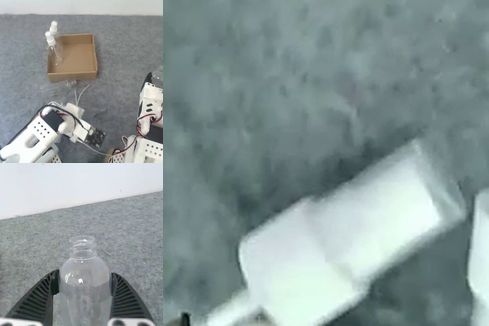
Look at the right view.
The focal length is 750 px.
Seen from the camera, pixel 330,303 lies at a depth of 145 mm.
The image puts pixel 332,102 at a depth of 157 mm.
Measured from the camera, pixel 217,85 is 161 mm away.
